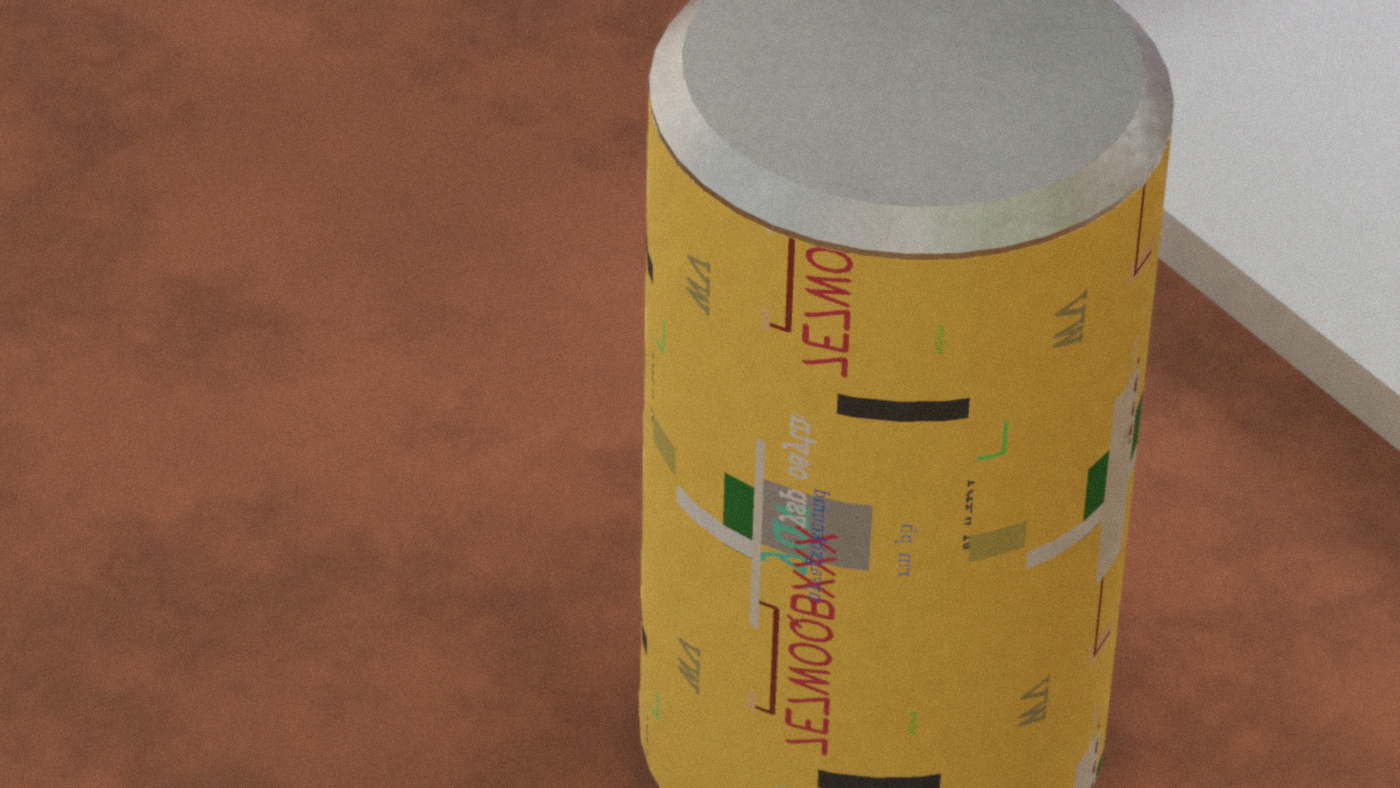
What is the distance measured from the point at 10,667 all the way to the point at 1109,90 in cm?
19.3

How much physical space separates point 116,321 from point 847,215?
0.201 meters

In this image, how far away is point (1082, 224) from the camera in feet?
1.818

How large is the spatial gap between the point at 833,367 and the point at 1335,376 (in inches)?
6.56

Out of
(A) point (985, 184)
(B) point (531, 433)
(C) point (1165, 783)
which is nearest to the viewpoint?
(A) point (985, 184)

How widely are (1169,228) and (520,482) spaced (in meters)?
0.116

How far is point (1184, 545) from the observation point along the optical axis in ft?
2.244

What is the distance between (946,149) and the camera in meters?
0.557

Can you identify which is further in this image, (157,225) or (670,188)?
(157,225)

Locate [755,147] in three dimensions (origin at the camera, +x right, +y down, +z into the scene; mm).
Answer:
(7, -30, 557)

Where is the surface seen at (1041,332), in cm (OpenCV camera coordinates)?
(4.2, -0.8, 56.2)

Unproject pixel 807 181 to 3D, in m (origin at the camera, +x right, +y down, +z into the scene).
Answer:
(0.013, -0.026, 0.552)

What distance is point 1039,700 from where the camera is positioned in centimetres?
60.8

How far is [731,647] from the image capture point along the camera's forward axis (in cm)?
60.3

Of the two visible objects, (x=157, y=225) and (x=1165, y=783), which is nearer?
(x=1165, y=783)

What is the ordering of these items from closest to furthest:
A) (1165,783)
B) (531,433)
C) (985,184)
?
(985,184), (1165,783), (531,433)

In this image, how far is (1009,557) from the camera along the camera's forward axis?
23.06 inches

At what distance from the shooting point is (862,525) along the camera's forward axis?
57.8 cm

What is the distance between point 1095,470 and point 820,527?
0.037 m

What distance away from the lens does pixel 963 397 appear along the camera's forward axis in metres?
0.564

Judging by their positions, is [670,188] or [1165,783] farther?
[1165,783]

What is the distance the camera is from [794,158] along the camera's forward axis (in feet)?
1.823

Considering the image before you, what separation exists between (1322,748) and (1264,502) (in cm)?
5.2
